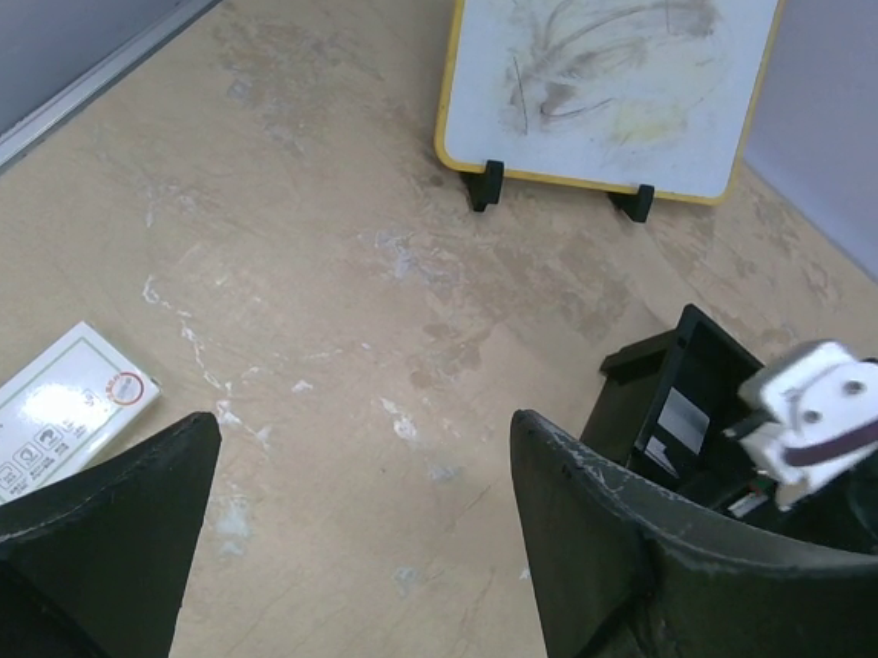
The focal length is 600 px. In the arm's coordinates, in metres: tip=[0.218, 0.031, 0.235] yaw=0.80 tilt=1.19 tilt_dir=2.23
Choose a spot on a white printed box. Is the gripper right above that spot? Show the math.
White printed box: at (39, 430)
Going straight down, the gripper lands at: (245, 486)
Offset right in the picture ≈ -0.105 m
Offset up in the picture ≈ 0.021 m
Picture right, in the arm's axes = (cos(yaw), sin(yaw)) = (cos(0.80), sin(0.80)) = (0.697, 0.717)
Picture up, in the arm's axes = (-sin(yaw), cos(yaw)) = (-0.717, 0.697)
Move = offset right × picture right + offset up × picture up = -0.105 × (0.697, 0.717) + 0.021 × (-0.717, 0.697) = (-0.088, -0.061) m
Target = tip + move = (0.218, 0.031) + (-0.088, -0.061) = (0.130, -0.030) m
Length of the move = √((-0.088)² + (-0.061)²) = 0.107 m
Lined up (within 0.02 m)? 0.107 ≥ 0.02, so no
